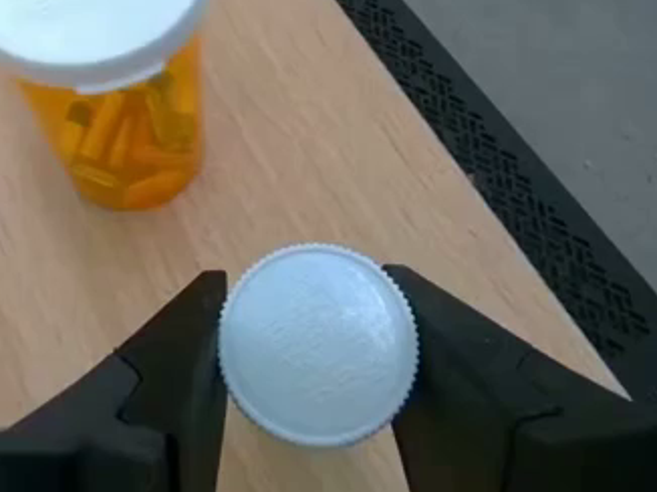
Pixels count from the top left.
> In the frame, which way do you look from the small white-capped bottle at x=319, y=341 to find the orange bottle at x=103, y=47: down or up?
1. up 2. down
1
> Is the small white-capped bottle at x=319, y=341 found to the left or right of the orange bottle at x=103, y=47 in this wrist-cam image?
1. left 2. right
2
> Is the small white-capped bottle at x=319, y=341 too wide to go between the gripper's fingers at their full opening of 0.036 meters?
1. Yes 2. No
2
